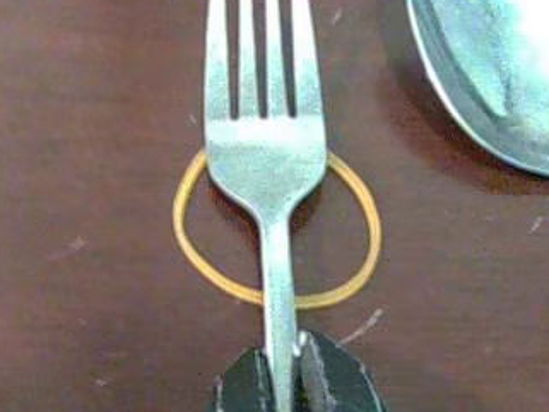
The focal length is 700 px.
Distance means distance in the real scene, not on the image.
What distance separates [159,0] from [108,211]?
0.05m

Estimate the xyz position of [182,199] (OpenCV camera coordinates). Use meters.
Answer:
(-0.017, -0.001, 0.124)

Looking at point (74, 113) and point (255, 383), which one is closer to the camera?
point (255, 383)

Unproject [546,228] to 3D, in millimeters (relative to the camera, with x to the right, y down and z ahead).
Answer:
(48, 4, 128)

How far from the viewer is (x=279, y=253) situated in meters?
0.12

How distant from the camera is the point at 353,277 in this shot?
11.9cm

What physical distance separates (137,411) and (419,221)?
2.33 inches

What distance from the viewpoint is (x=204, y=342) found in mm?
113

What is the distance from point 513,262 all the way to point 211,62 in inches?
2.74

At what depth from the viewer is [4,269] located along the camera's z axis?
0.12 metres

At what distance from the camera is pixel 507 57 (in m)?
0.14

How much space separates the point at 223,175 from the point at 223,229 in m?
0.01

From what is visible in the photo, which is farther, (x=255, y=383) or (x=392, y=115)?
(x=392, y=115)

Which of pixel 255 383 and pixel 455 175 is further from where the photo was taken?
pixel 455 175

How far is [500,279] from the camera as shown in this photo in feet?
0.40

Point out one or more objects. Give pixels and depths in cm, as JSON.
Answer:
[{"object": "fork", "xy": [265, 159], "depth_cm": 13.1}]

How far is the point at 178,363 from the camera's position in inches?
4.31

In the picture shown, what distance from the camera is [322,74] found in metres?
0.15
